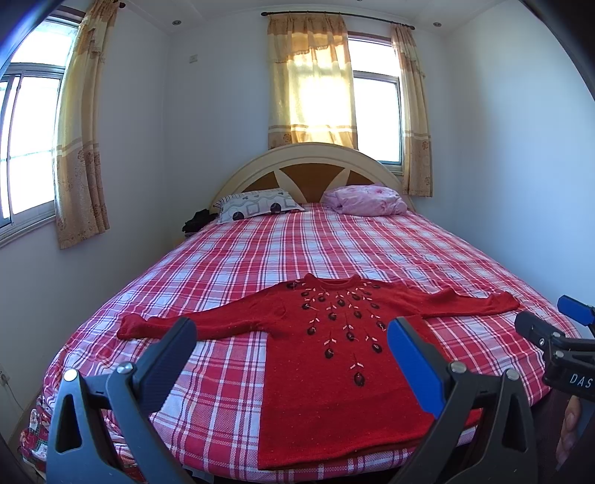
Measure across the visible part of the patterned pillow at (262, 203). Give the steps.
True size ≈ 52.2 cm
Opposite edges: (221, 209), (292, 199)
Size in the image = √((292 - 221)² + (209 - 199)²) = 72 px
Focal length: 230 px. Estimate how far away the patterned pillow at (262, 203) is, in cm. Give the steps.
Distance = focal length · true size / size in the image = 230 · 52.2 / 72 = 166.8 cm
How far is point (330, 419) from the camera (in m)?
0.278
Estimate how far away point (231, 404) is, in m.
0.307
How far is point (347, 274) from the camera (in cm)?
73.6
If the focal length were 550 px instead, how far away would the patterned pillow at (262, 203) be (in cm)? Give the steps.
Distance = focal length · true size / size in the image = 550 · 52.2 / 72 = 398.8 cm
